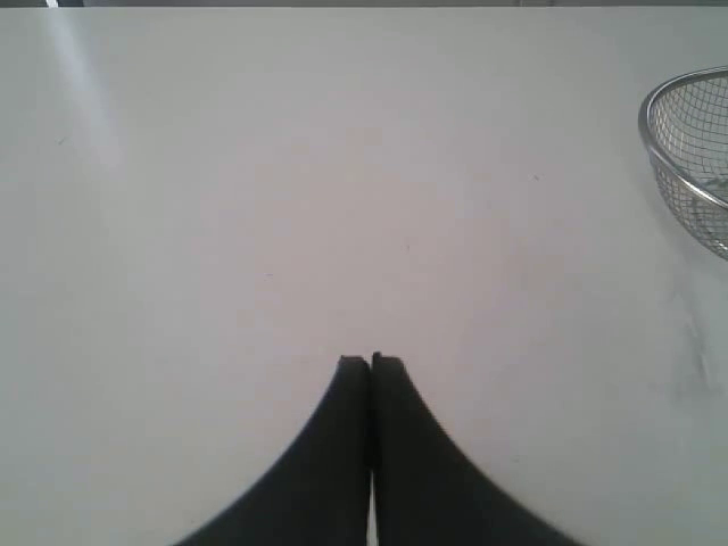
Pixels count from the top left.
Of the white tabletop at x=283, y=206 and the spot at x=706, y=212, the more distant from the viewpoint is the white tabletop at x=283, y=206.
The range from the camera to the spot at x=69, y=85 is 512 millimeters.
The 3D distance between the spot at x=705, y=400 and the white tabletop at x=283, y=206 comes to 261 millimeters.
Relative to the camera, the spot at x=705, y=400 sits at a depth of 265 millimeters.
Looking through the camera, the spot at x=250, y=199 is about 383 millimeters away.
The camera is separated from the spot at x=588, y=150 by 430 millimeters.
